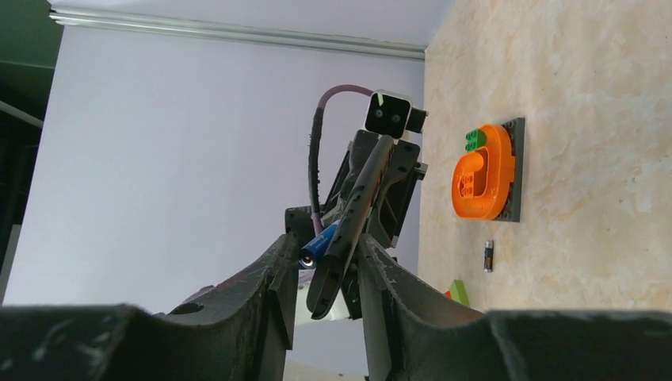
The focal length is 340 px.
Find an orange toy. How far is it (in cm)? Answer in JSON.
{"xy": [483, 175], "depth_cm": 47.3}
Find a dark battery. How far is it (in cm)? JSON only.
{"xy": [488, 242], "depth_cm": 46.4}
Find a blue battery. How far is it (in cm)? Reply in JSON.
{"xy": [314, 250], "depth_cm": 15.0}
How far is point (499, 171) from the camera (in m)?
0.411
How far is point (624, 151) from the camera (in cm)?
27.5
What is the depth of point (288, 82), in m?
0.884
